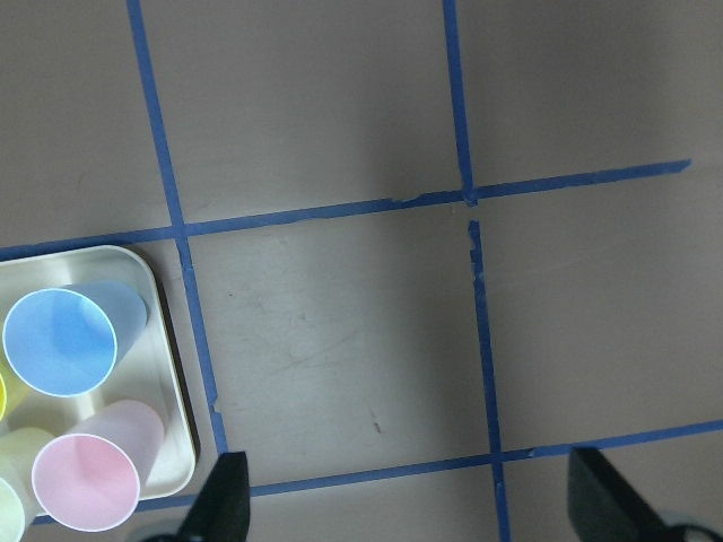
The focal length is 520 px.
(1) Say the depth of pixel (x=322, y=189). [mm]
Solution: It's roughly 427mm from the lens.
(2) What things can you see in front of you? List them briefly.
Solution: Plastic cups, a tray, blue tape lines, gripper fingers
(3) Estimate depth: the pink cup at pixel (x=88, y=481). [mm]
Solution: The camera is 383mm from the pink cup at pixel (x=88, y=481).
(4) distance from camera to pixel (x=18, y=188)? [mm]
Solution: It's 419mm away.
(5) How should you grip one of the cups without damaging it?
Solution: Gently, without squeezing hard
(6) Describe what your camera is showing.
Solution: Several pastel-colored cups lie on their sides in a pale tray at the left of a gray-brown surface marked with a grid of blue tape, with dark gripper fingers at the bottom edge.
